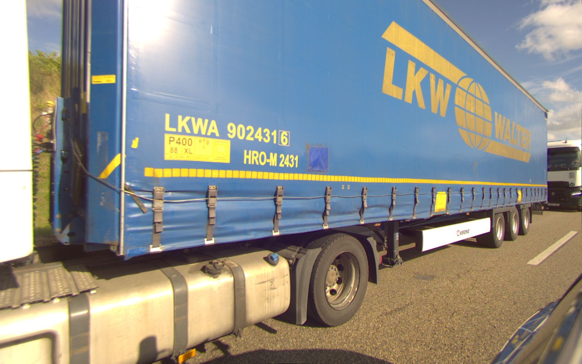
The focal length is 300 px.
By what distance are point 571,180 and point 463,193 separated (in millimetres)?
16146

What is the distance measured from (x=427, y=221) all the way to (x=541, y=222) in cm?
895

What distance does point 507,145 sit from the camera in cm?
696

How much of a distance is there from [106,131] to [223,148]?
0.94 metres

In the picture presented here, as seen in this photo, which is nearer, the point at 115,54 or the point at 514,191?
the point at 115,54

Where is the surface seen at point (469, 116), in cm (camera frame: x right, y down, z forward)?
(334, -108, 549)

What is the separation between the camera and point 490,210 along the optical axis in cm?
665

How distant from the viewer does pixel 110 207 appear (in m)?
1.79

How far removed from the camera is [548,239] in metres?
7.86

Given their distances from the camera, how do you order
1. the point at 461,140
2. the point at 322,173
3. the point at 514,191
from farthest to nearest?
the point at 514,191
the point at 461,140
the point at 322,173

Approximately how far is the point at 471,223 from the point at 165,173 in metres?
5.78

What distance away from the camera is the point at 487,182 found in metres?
6.42

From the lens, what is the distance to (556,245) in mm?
7108

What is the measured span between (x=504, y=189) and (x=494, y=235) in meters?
1.01

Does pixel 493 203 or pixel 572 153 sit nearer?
pixel 493 203

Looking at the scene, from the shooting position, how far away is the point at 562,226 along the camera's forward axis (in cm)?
1032

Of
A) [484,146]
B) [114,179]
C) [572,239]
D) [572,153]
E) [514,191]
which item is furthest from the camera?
[572,153]

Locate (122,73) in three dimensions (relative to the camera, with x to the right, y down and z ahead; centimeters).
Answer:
(-98, -60, 178)

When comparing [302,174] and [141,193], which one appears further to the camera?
[302,174]

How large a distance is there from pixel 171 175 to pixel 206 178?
1.09ft

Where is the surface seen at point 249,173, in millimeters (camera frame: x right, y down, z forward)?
(-321, -37, 2585)

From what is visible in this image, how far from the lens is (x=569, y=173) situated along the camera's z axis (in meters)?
16.0

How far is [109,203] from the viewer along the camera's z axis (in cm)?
177
